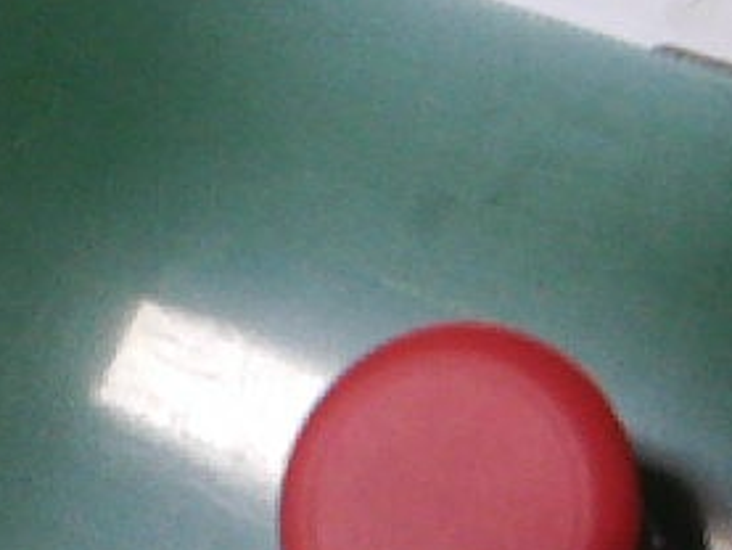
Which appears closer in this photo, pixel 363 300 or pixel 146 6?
pixel 363 300

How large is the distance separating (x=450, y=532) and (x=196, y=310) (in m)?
0.109

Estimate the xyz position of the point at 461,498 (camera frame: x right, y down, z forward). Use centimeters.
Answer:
(0.9, 2.2, 12.5)

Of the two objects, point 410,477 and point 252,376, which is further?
point 252,376

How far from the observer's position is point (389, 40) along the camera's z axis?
8.95 inches

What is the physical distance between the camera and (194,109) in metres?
0.235

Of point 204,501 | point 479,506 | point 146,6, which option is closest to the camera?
point 479,506

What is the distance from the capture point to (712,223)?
0.667ft

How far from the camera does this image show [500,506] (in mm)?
123

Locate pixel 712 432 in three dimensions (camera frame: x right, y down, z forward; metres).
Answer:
(0.053, 0.024, 0.195)

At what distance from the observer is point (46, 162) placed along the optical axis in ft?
0.789

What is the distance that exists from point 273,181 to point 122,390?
0.044 meters

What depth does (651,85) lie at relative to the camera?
21.2 centimetres

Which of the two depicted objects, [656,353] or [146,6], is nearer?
[656,353]

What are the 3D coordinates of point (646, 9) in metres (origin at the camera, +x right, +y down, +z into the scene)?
(0.063, -0.060, 0.294)

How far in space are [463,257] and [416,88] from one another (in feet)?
0.103

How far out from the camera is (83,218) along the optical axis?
0.236m

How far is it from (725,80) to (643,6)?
0.091m

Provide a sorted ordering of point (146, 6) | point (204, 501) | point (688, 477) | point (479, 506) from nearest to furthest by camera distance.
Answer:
point (479, 506), point (688, 477), point (204, 501), point (146, 6)

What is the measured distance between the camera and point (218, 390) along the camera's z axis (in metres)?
0.220

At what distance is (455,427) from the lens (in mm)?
127

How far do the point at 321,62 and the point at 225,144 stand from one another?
22mm
